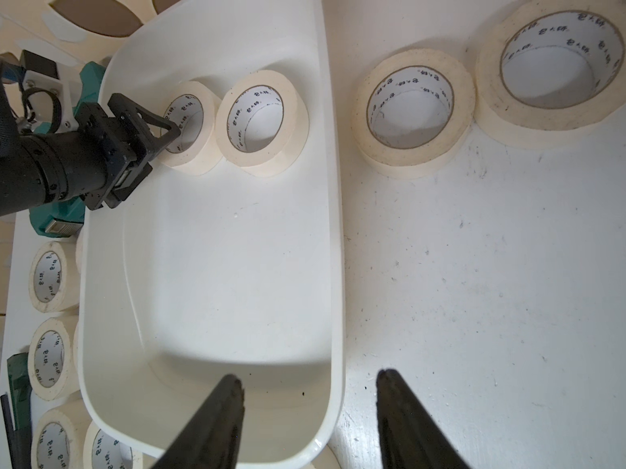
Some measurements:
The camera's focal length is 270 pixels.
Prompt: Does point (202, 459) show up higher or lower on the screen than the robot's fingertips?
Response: Point (202, 459) is lower in the frame.

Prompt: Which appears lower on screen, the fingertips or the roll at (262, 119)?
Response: The fingertips are lower in the 2D image.

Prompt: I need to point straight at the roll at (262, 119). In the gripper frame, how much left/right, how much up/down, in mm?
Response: It's 57 mm to the left and 57 mm up.

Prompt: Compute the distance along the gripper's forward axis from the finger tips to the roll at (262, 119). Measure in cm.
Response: It's 33.2 cm.

